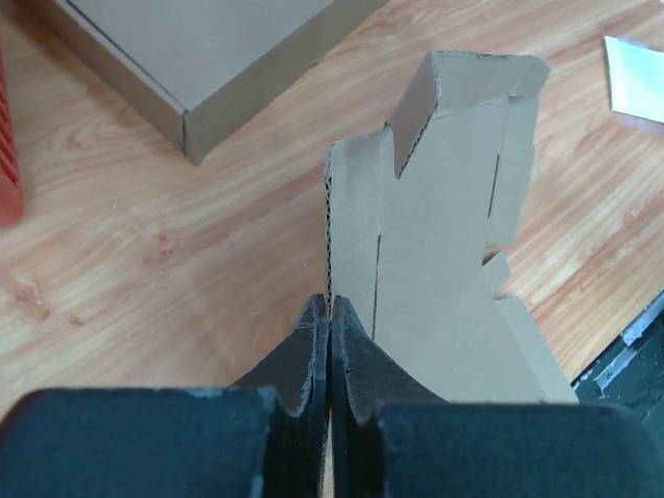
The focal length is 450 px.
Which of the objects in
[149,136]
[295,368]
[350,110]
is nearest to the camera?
[295,368]

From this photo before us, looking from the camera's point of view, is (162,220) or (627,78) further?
(627,78)

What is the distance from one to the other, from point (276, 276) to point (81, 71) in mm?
214

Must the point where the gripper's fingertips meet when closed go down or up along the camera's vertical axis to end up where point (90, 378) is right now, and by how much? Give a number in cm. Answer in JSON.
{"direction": "down", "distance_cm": 6.5}

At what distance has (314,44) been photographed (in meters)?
0.369

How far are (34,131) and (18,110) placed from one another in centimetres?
1.9

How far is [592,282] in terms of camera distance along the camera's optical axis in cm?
41.5

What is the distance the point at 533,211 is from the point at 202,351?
317 millimetres

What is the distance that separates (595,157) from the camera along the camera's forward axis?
0.456 metres

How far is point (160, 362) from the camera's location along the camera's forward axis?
301 mm

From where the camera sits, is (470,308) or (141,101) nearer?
(141,101)

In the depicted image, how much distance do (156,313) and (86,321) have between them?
0.143 ft

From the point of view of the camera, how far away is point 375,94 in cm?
40.3

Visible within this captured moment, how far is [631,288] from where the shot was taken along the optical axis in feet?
1.394

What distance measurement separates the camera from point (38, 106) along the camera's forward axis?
0.323m

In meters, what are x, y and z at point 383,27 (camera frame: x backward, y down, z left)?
(-0.426, -0.210, -0.049)

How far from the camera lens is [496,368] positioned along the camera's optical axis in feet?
1.156

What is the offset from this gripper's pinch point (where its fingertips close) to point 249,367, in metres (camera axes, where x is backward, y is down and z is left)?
(-0.166, 0.065, 0.057)

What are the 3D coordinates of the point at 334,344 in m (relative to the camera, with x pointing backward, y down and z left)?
(-0.103, 0.022, -0.001)

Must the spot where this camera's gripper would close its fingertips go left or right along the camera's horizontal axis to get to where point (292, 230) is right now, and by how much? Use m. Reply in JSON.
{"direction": "left", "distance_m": 0.030}

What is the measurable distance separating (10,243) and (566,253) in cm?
44.8

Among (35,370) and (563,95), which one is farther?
(563,95)

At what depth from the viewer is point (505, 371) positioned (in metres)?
0.354

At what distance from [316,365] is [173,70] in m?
0.263

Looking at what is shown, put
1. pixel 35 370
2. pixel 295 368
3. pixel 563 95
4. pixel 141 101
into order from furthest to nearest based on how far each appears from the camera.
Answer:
pixel 563 95
pixel 141 101
pixel 35 370
pixel 295 368

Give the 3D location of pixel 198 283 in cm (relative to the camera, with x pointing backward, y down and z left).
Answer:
(-32.1, 2.5, 9.5)

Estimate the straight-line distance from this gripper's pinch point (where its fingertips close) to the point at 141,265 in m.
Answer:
0.212
